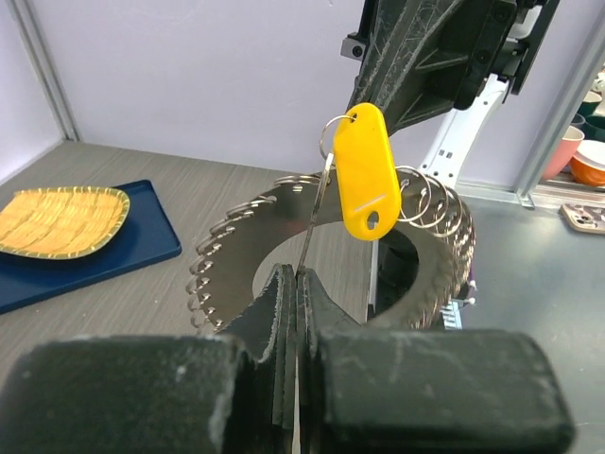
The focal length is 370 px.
point column 333, row 102 z-depth	28in.
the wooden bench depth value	Can't see any wooden bench.
